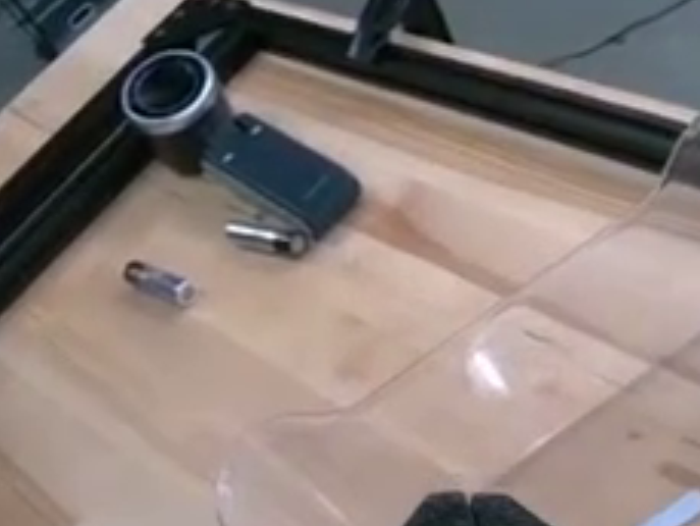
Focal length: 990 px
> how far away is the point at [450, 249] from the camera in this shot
Close to 52.0 centimetres.
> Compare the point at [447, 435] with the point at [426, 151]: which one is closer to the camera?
That would be the point at [447, 435].
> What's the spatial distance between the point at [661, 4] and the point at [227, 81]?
154.6 centimetres
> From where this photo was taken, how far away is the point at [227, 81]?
That's 69.6 centimetres.
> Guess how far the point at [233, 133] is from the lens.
Its depth is about 60.8 centimetres.
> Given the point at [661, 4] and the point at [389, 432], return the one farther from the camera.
Probably the point at [661, 4].
